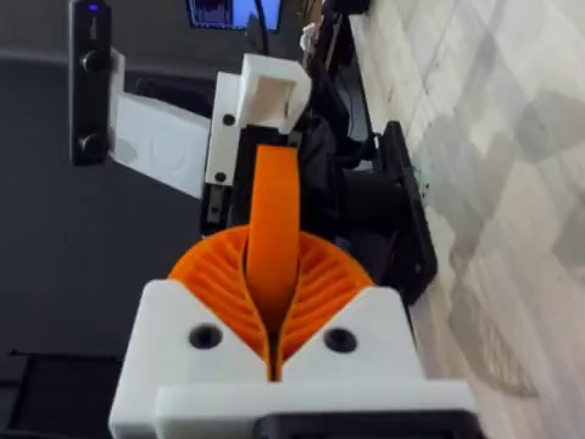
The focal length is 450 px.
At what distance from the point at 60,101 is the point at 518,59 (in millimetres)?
3449

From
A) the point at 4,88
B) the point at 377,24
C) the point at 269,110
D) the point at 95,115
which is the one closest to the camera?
the point at 269,110

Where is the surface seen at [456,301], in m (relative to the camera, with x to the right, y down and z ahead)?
(0.125, 0.063, 0.354)

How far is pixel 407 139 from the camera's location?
479 millimetres

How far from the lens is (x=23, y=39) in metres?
3.173

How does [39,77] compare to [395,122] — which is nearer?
[395,122]

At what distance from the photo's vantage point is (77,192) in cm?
272.4

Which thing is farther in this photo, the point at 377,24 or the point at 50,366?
the point at 50,366

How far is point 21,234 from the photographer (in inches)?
97.97

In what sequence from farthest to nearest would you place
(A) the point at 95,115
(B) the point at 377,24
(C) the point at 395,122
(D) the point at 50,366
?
(D) the point at 50,366 → (B) the point at 377,24 → (C) the point at 395,122 → (A) the point at 95,115

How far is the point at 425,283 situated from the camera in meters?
0.401

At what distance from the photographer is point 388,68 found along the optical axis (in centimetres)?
56.3

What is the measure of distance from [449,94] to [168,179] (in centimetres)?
25.0

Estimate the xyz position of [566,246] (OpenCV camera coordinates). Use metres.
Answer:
(0.144, 0.014, 0.247)

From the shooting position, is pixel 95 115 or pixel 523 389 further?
pixel 95 115

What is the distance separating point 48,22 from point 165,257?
201.6 cm

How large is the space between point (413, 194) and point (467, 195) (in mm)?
85

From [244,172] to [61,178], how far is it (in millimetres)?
2878

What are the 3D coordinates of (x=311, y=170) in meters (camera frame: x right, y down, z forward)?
(0.016, -0.044, 0.397)

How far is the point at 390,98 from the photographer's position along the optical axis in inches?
21.40

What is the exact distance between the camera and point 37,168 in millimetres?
2765

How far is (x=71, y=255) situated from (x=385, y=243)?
7.959 feet

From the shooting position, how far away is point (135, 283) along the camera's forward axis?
244.0cm
